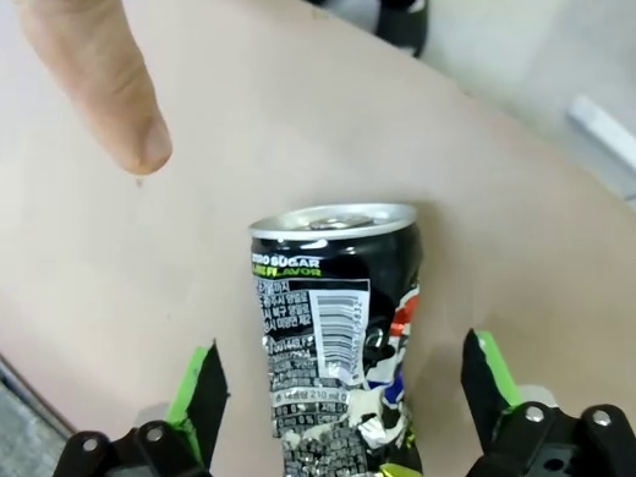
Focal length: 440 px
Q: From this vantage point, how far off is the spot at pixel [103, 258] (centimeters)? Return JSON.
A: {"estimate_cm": 19.9}
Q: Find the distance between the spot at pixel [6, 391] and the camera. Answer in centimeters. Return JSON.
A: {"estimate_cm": 23.3}
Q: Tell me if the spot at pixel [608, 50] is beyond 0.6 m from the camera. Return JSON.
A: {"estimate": true}
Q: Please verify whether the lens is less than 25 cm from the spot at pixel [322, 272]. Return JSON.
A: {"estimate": true}
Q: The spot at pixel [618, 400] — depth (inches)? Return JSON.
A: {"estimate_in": 5.5}
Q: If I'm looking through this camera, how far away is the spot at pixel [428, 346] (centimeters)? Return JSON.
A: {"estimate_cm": 15.9}
